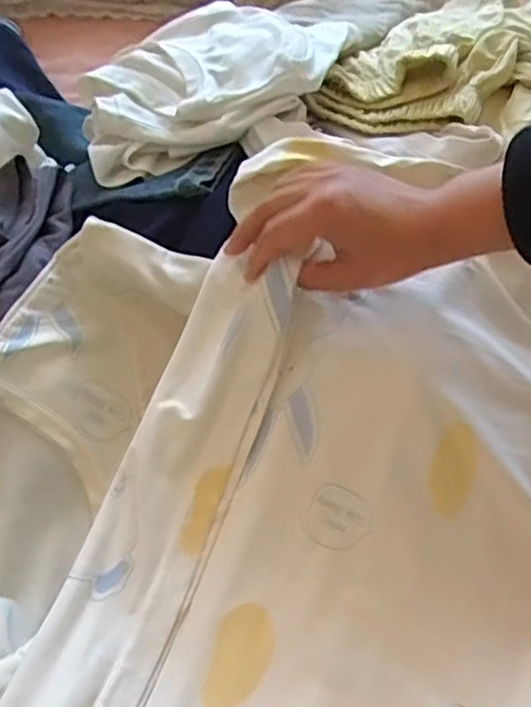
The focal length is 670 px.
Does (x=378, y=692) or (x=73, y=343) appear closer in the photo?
(x=378, y=692)

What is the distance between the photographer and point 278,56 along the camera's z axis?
0.517 m

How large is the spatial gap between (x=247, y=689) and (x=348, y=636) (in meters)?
0.066

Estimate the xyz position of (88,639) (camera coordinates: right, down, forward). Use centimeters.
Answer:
(-9.8, 16.0, 37.6)

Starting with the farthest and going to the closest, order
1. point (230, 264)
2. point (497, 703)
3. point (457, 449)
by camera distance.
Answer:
point (230, 264), point (457, 449), point (497, 703)

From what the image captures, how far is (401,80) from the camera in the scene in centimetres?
55.0

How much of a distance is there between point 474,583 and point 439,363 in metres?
0.141

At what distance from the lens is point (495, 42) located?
1.790 feet

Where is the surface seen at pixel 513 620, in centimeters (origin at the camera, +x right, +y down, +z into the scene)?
(15.4, 16.6, 39.7)

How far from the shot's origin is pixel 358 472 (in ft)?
1.388

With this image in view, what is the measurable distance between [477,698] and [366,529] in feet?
0.378

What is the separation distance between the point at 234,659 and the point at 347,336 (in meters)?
0.210

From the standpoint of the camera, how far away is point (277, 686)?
373 millimetres

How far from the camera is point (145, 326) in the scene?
0.492 meters

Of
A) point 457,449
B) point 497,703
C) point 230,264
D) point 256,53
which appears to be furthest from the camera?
point 256,53

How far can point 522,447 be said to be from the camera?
1.369 ft

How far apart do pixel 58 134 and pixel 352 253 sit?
372 mm

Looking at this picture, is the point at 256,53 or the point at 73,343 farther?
the point at 256,53

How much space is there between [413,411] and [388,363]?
0.035 m

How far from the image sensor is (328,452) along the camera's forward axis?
0.425 meters

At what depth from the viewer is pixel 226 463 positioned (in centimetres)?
43.6

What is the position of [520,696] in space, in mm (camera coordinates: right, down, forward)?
(147, 197, 366)

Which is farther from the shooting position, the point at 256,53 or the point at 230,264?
the point at 256,53
